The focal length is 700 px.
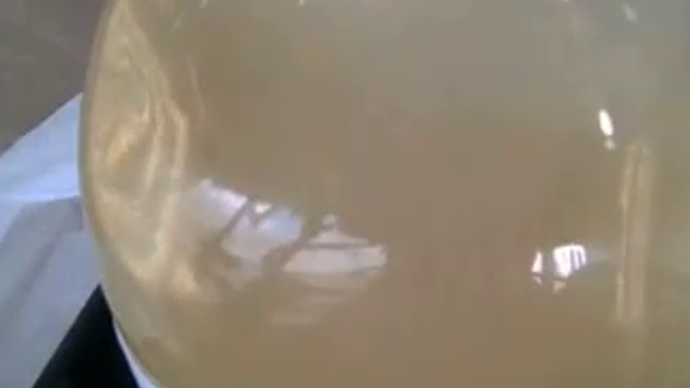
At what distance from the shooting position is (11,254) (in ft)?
0.713

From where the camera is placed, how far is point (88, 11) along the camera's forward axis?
1.074 feet

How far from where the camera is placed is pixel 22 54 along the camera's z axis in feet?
1.018

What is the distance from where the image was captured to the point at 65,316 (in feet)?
0.734

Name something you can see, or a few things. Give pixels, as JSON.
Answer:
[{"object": "bottle", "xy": [474, 191]}]

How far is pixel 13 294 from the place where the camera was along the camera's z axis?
21.7 centimetres

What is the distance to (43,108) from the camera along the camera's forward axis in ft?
0.971
